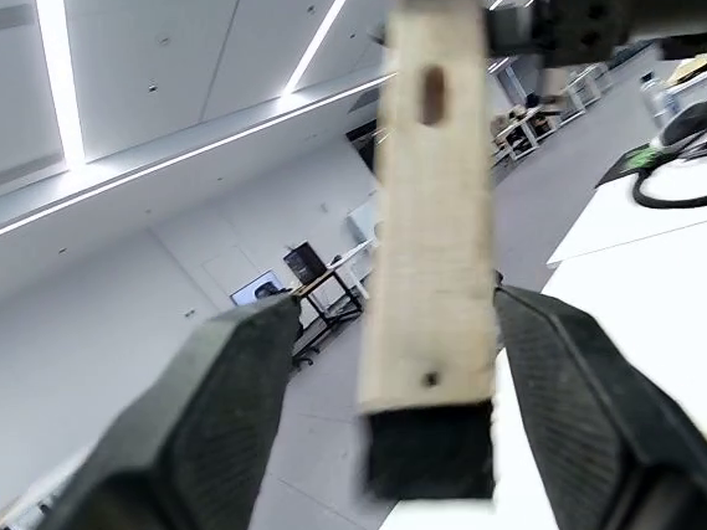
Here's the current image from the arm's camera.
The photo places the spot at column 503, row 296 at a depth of 85 millimeters.
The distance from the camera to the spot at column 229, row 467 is 61 millimeters.
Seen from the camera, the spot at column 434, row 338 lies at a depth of 101 millimeters.
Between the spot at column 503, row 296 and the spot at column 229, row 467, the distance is 66 millimeters.
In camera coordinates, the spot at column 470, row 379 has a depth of 95 millimeters.
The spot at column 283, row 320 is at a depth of 86 millimeters.
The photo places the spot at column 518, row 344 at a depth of 80 millimeters.
